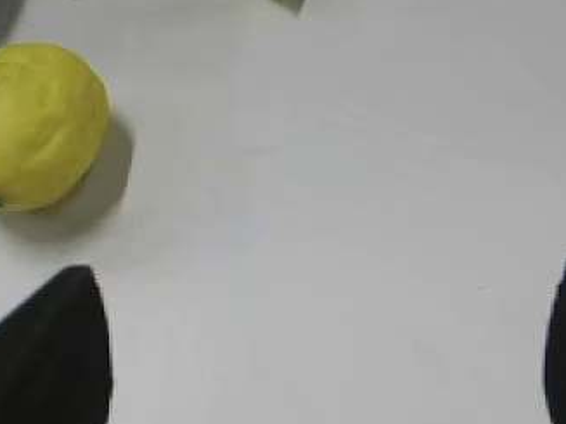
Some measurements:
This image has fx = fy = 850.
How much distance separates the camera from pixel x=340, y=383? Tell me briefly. From the viewpoint of this photo, pixel x=340, y=383 is 0.364 meters away.
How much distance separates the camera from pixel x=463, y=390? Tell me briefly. From the viewpoint of this photo, pixel x=463, y=390 is 0.356 meters away.
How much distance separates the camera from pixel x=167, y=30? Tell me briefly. From the viewpoint of this photo, pixel x=167, y=30 is 0.495 meters away.
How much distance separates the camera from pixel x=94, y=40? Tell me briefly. From the viewpoint of this photo, pixel x=94, y=40 is 0.493 meters away.
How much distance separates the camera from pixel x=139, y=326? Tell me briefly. From the viewpoint of this photo, pixel x=139, y=326 is 0.390 meters away.
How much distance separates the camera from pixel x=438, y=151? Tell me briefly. From the viewpoint of this photo, pixel x=438, y=151 is 0.425 meters away.
